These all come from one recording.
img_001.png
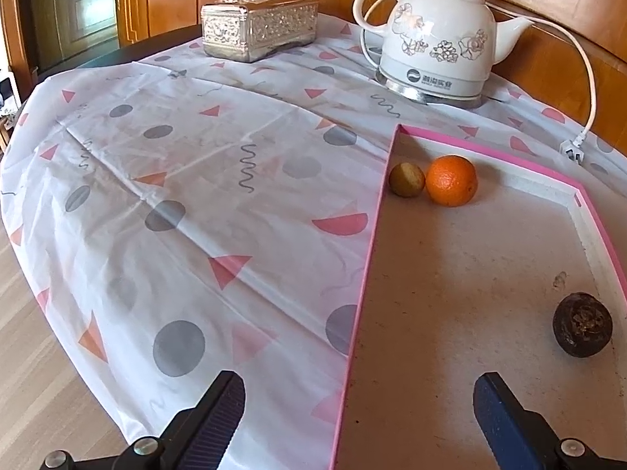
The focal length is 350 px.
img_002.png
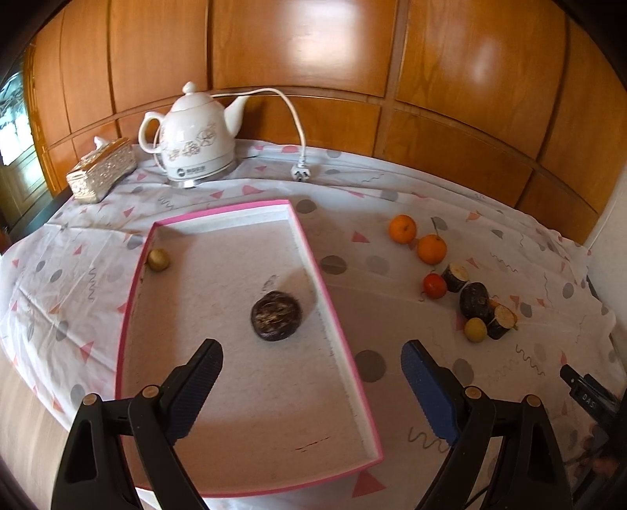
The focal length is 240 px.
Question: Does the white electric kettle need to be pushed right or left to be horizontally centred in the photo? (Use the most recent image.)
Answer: Right

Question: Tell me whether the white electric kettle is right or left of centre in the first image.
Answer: Right

